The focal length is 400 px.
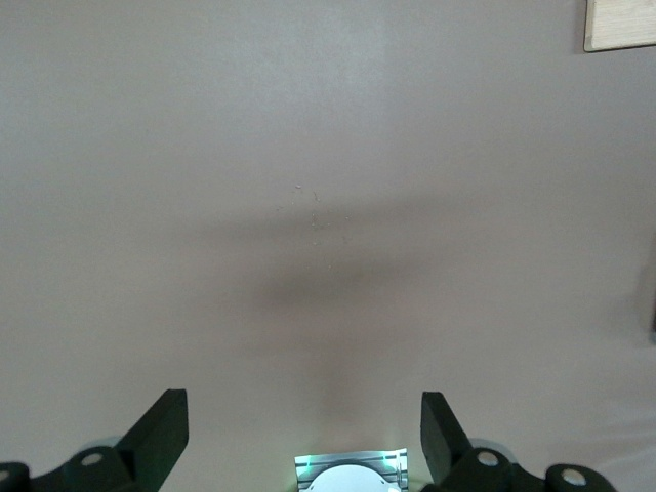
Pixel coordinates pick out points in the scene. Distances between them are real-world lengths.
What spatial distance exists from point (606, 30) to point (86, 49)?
63.3 cm

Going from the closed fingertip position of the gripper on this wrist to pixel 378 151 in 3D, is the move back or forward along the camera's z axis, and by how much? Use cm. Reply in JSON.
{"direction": "forward", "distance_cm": 35.9}

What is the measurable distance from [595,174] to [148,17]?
1.997 feet

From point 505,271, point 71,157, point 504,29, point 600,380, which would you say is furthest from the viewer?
point 600,380

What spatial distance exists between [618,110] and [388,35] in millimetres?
316

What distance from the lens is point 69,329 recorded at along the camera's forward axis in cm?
59.6

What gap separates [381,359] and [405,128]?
348 mm

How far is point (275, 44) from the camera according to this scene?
0.48m

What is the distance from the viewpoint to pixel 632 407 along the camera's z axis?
2.178 feet

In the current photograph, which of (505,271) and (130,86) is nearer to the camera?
(130,86)

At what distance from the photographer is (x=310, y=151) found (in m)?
0.52

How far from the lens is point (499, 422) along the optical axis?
26.32 inches

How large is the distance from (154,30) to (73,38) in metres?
0.10

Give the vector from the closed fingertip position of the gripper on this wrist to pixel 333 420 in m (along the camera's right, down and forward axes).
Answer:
(0.014, 0.222, 0.496)

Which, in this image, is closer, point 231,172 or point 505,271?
point 231,172

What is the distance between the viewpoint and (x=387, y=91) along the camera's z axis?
0.50 m

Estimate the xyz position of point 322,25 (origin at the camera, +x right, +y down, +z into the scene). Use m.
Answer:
(-0.011, -0.271, 0.475)

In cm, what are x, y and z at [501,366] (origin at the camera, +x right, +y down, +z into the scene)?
(27.3, 18.6, 63.3)

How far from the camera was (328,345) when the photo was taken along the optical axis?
24.22 inches

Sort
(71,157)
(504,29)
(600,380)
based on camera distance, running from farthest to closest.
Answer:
(600,380)
(71,157)
(504,29)

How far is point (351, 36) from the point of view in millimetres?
480

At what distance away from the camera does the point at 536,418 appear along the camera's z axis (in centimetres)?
66.8

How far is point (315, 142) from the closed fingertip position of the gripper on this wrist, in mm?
408

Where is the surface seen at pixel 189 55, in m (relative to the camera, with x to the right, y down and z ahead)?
(-0.174, -0.238, 0.483)

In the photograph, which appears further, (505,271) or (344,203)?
(505,271)

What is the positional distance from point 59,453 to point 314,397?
44.5 centimetres

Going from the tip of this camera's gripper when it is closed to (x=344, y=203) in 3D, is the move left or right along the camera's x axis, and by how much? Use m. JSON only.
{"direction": "right", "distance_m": 0.029}
